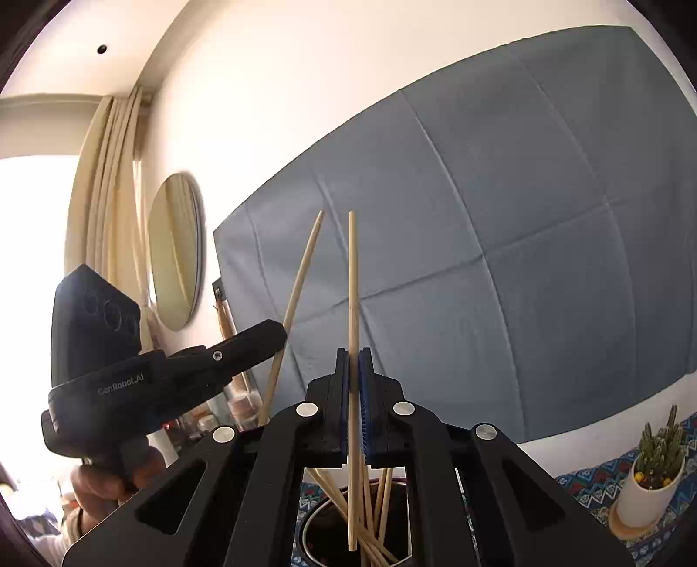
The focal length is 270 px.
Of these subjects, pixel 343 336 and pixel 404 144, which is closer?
pixel 404 144

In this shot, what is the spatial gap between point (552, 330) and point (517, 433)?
6.77 inches

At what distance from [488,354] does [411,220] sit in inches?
8.80

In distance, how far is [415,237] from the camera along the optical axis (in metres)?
0.377

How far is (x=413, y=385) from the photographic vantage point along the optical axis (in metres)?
0.400

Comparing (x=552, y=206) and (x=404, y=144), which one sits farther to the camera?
(x=404, y=144)

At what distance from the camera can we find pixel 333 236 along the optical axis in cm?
45.3

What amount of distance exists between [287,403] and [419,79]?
27.74 inches

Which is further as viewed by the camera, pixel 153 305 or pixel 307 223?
pixel 153 305

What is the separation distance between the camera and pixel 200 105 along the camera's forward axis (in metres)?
0.701

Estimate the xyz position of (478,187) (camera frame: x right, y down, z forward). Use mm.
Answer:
(180, -141, 319)

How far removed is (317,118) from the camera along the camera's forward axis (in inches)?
17.61

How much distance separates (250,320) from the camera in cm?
60.6

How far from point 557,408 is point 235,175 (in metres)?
0.817

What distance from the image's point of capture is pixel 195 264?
2.344 feet

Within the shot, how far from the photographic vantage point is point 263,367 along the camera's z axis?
0.604 m

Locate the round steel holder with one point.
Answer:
[314,524]

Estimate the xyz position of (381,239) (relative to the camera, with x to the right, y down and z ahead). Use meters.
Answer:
(0.053, -0.078, 0.406)
